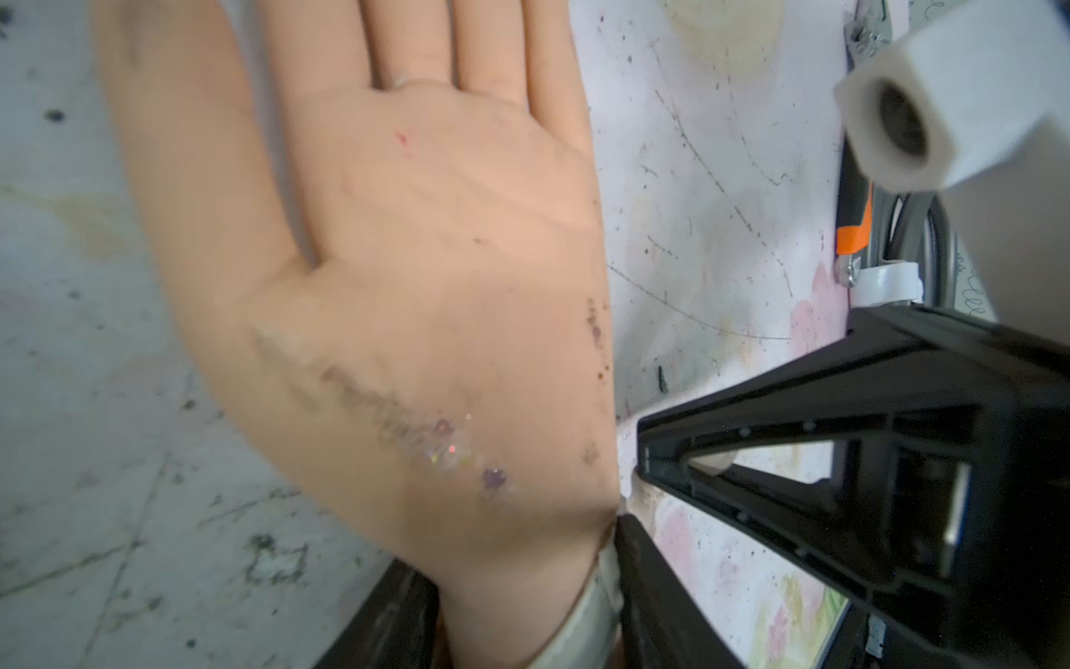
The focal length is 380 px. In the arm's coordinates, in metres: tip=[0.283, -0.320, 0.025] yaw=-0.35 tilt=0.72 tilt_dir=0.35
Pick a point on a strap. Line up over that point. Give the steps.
Strap: at (602, 602)
Spot straight below the gripper: (528, 538)
Offset right in the picture ≈ 0.003 m
Offset up in the picture ≈ -0.003 m
Picture right, in the arm's axes = (cos(yaw), sin(yaw)) = (cos(-0.35), sin(-0.35)) = (0.939, -0.343)
Picture up, in the arm's axes = (-sin(yaw), cos(yaw)) = (0.343, 0.939)
Move = offset right × picture right + offset up × picture up = 0.003 × (0.939, -0.343) + (-0.003) × (0.343, 0.939) = (0.002, -0.004) m
New position = tip + move = (0.283, -0.320) + (0.002, -0.004) = (0.285, -0.324) m
Distance to move = √(0.002² + (-0.004)²) = 0.004 m
Lined up before moving (within 0.02 m)? 0.004 < 0.02, so yes
